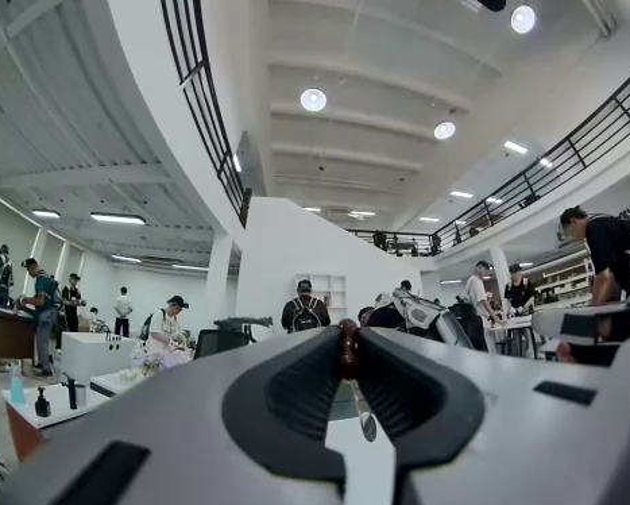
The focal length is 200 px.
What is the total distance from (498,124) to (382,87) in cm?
346.6

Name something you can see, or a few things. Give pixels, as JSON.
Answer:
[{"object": "spoon", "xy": [363, 424]}]

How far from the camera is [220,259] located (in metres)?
3.338

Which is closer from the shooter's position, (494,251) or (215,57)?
(215,57)

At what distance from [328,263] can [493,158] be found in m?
6.764

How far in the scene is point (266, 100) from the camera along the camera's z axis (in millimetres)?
4517

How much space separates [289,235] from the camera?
4502mm

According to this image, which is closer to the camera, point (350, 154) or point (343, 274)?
point (343, 274)

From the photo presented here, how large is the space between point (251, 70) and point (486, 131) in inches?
248.93

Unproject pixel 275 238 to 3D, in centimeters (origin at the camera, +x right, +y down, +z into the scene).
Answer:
(-85.8, -30.0, 446.5)

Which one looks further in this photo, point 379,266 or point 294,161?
point 294,161

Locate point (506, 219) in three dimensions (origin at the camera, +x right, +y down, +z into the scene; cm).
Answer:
(455.3, -66.8, 356.4)

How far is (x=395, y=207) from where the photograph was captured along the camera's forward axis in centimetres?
958.6

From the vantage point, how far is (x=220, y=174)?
10.188 feet

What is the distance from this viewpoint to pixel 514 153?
14.767 feet

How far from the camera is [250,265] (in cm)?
426.8

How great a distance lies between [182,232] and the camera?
387.5 centimetres

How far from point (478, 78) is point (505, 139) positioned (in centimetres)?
187.6
